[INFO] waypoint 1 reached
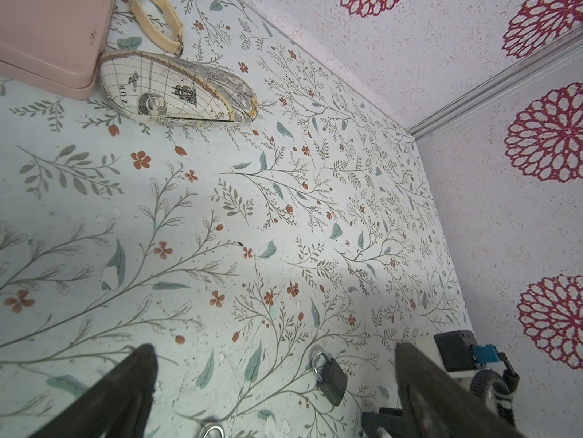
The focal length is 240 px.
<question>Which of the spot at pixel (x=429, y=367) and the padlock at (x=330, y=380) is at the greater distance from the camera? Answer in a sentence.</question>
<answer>Out of the spot at pixel (x=429, y=367) and the padlock at (x=330, y=380), the one further from the camera is the padlock at (x=330, y=380).</answer>
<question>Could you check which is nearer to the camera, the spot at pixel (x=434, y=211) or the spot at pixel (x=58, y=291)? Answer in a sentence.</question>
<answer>Of the spot at pixel (x=434, y=211) and the spot at pixel (x=58, y=291), the lower depth value goes to the spot at pixel (x=58, y=291).</answer>
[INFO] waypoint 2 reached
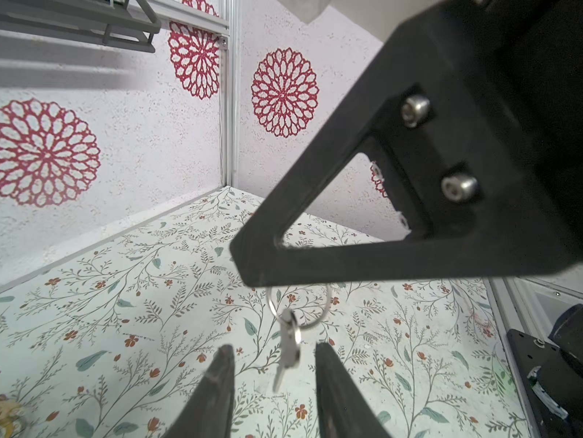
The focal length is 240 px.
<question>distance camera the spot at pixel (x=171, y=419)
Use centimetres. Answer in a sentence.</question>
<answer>As far as I can tell, the spot at pixel (x=171, y=419) is 25.8 centimetres from the camera.</answer>
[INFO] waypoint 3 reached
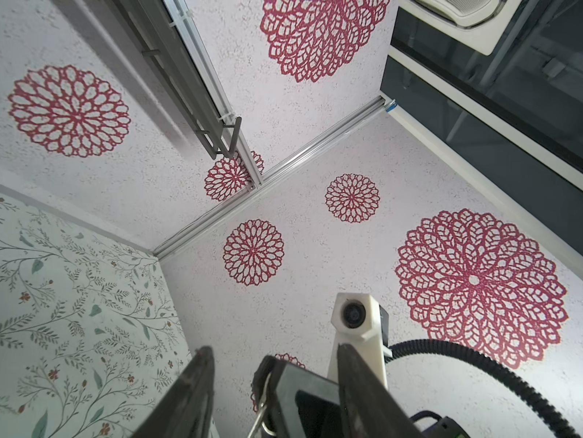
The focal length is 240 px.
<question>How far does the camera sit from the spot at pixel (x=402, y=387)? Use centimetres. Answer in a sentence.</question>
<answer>The camera depth at the spot at pixel (x=402, y=387) is 60.5 centimetres.</answer>
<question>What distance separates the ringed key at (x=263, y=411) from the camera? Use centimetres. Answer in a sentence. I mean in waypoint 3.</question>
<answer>The range from the camera to the ringed key at (x=263, y=411) is 12.0 centimetres.</answer>
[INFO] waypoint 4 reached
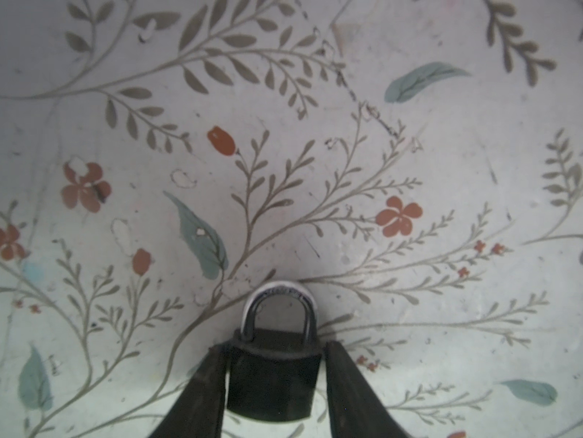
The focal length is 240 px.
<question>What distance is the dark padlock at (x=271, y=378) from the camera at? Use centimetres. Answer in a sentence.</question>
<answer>The camera's distance to the dark padlock at (x=271, y=378) comes out to 8.5 centimetres.</answer>
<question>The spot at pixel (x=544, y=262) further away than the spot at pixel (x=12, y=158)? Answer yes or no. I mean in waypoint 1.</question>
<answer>Yes</answer>
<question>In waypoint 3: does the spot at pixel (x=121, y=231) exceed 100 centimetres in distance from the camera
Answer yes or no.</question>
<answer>No</answer>
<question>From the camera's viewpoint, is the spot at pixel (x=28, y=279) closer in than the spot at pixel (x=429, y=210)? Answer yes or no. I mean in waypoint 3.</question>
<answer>Yes</answer>
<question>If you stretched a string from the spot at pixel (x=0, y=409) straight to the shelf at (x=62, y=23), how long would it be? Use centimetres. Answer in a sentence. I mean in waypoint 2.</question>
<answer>Measured in 3D, the distance from the spot at pixel (x=0, y=409) to the shelf at (x=62, y=23) is 41.7 centimetres.</answer>
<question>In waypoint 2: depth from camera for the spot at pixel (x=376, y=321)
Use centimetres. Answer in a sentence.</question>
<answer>The camera's distance to the spot at pixel (x=376, y=321) comes out to 41.0 centimetres.</answer>
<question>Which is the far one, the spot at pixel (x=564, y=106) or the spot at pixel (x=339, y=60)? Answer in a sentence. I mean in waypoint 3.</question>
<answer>Given the spot at pixel (x=564, y=106) and the spot at pixel (x=339, y=60), the farther one from the lens is the spot at pixel (x=564, y=106).</answer>
